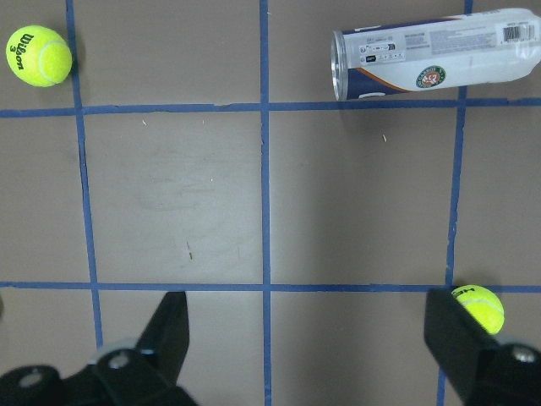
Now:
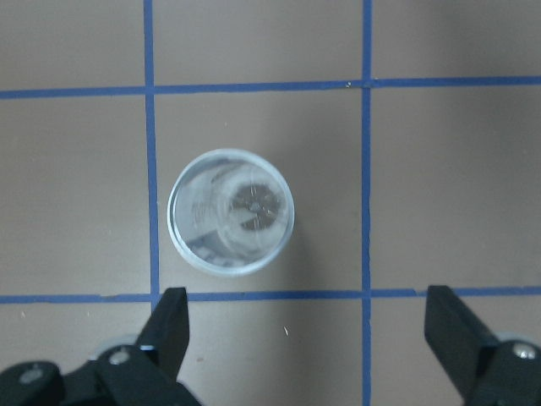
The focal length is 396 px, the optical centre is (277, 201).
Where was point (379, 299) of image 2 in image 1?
[474, 106]
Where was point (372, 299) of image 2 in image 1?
[466, 106]
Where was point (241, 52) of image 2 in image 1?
out of view
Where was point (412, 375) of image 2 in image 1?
[498, 178]
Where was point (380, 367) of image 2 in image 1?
[469, 171]
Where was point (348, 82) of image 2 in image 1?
out of view
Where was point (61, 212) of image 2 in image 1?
[175, 23]
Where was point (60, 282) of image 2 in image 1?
[176, 92]
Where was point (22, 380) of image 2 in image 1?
on the gripper
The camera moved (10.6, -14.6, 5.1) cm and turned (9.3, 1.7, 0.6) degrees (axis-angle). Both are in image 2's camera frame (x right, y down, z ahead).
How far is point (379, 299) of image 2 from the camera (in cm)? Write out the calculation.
Same point in image 1: (474, 106)
Lens distortion: small
With the camera's turn undone = (474, 106) rotated by (-9.3, -1.7, -0.6) degrees = (454, 171)
Parallax in y = 171 - 299 = -128 px
Pixels from centre = 171 - 201 = -30 px
Depth = (focal length · move down - pixels from centre · move ahead) / parallax = (396 · (-14.6) - (-30) · 5.1) / (-128) = (-5781.6 - (-153)) / (-128) = -5628.6 / (-128) = 44.0 cm
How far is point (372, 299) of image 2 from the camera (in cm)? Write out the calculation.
Same point in image 1: (466, 106)
Lens distortion: small
With the camera's turn undone = (466, 106) rotated by (-9.3, -1.7, -0.6) degrees = (447, 171)
Parallax in y = 171 - 299 = -128 px
Pixels from centre = 171 - 201 = -30 px
Depth = (focal length · move down - pixels from centre · move ahead) / parallax = (396 · (-14.6) - (-30) · 5.1) / (-128) = (-5781.6 - (-153)) / (-128) = -5628.6 / (-128) = 44.0 cm
